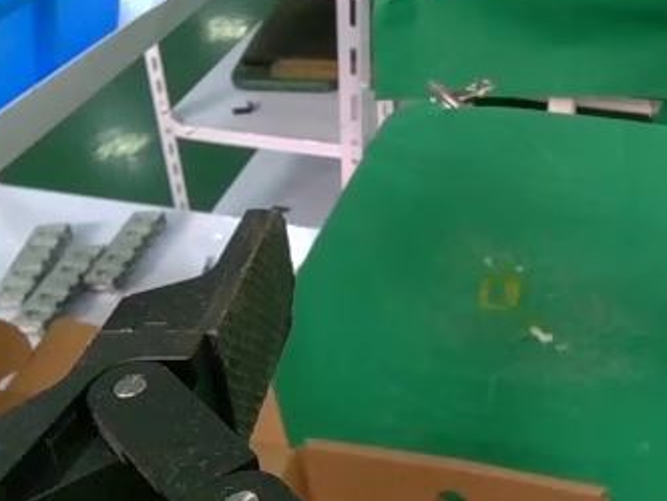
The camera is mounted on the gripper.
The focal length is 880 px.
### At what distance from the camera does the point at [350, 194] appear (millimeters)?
It's about 802 millimeters away.

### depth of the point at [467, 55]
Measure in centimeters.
I'd estimate 145.1 centimeters.

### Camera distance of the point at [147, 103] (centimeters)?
Looks like 256.2 centimeters.

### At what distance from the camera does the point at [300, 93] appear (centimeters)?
193.9 centimeters from the camera.

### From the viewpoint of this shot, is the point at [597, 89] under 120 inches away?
Yes.

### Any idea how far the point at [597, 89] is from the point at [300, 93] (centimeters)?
About 73.6 centimeters.

